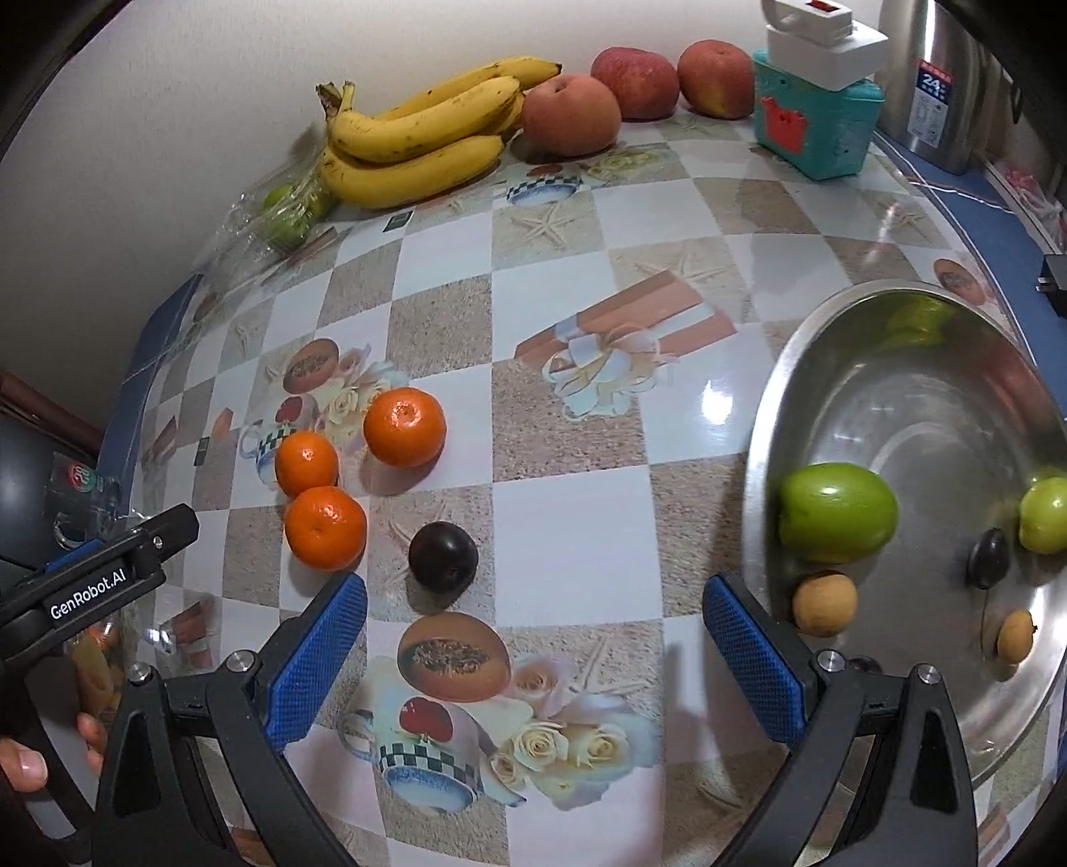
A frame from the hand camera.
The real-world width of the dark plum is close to 0.030 metres.
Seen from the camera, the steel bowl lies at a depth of 0.118 metres.
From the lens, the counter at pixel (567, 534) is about 0.161 metres away.
